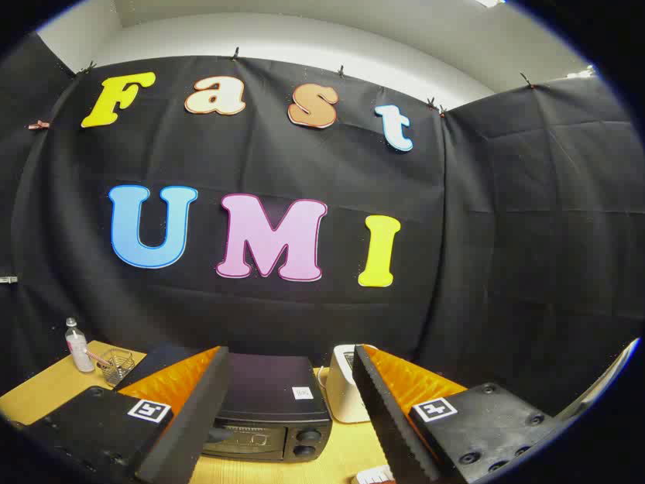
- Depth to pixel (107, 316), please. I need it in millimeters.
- About 604 mm
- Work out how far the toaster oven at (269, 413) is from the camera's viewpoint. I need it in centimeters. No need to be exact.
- About 27 cm
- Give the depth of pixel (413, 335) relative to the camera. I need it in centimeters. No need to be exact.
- About 105 cm
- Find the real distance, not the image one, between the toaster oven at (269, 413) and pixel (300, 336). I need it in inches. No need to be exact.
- About 24 in
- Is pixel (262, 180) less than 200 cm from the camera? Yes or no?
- Yes
